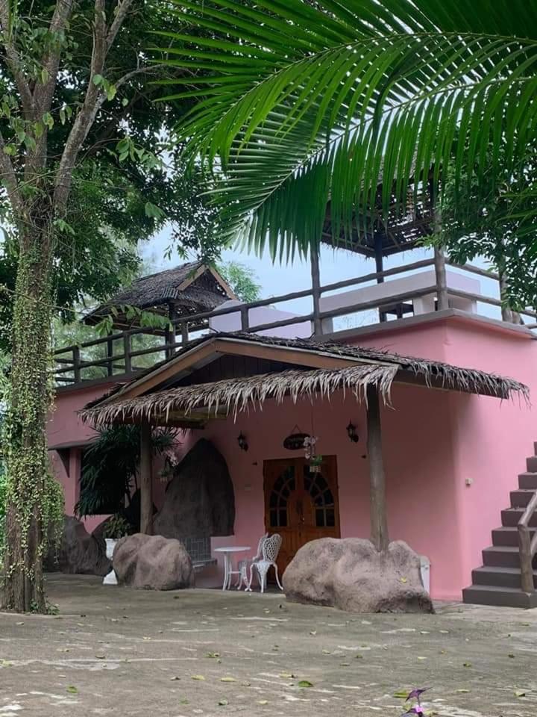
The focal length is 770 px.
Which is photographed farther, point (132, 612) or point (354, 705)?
point (132, 612)

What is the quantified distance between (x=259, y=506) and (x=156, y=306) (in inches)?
237

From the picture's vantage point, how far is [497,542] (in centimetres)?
1022

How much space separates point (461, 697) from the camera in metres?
4.51

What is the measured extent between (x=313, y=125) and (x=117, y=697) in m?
3.43

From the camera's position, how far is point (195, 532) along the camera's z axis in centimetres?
1246

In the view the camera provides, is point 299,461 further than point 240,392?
Yes

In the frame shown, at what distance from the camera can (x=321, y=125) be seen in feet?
7.07

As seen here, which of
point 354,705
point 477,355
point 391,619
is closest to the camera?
point 354,705

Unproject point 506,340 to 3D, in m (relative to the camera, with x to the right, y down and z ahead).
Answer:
(3.55, -0.27, 11.48)

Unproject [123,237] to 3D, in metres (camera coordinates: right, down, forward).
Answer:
(-3.13, -2.60, 16.59)

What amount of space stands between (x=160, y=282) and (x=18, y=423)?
8.67m

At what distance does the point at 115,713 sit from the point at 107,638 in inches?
115

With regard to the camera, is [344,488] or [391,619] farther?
[344,488]

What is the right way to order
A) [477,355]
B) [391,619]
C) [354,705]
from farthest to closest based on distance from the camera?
[477,355]
[391,619]
[354,705]

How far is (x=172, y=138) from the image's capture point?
218cm

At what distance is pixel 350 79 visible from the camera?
1.59 m

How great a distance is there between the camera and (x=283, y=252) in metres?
2.29

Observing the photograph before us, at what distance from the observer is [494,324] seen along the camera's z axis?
1100cm

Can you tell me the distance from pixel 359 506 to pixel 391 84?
1000cm

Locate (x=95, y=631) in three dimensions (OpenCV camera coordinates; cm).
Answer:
(-160, 252, 712)

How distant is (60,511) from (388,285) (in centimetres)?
574

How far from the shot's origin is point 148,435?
11773mm
